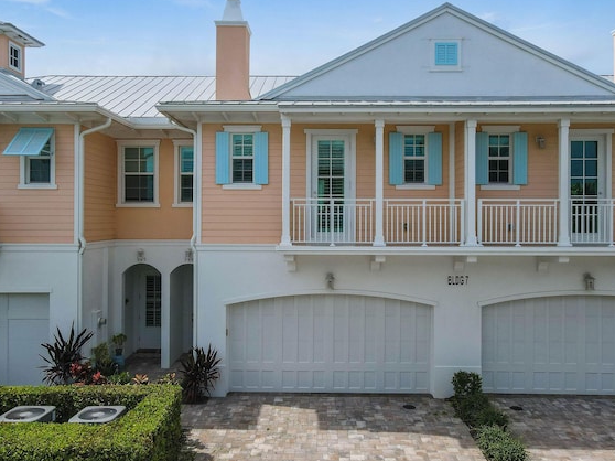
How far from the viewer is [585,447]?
28.6 feet

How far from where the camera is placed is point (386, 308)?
454 inches

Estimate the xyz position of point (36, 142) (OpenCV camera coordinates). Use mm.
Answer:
(-6007, -1946, 11256)

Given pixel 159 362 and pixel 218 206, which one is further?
pixel 159 362

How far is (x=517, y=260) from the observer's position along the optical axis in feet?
36.9

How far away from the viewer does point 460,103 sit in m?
10.2

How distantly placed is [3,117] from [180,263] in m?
5.22

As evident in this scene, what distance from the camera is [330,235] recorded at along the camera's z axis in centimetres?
1146

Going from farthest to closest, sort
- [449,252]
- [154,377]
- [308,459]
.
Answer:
1. [154,377]
2. [449,252]
3. [308,459]

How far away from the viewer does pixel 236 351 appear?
1163cm

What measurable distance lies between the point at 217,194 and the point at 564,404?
886 centimetres

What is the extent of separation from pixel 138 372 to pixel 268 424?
477cm

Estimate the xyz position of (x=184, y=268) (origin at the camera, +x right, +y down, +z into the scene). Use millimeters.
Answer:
(-3546, 1097, 14594)

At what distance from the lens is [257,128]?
37.4ft

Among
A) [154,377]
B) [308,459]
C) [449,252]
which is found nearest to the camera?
[308,459]

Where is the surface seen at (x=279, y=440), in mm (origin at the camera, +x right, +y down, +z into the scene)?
(-502, 3758, 9036)

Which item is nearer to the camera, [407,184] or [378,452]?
[378,452]

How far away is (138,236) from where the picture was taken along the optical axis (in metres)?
13.3

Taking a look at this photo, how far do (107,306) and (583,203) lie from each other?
38.5ft

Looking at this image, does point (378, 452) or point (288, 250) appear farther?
point (288, 250)

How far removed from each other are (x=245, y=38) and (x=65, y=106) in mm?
4295

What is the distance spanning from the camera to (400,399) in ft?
36.4

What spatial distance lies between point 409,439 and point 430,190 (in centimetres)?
531
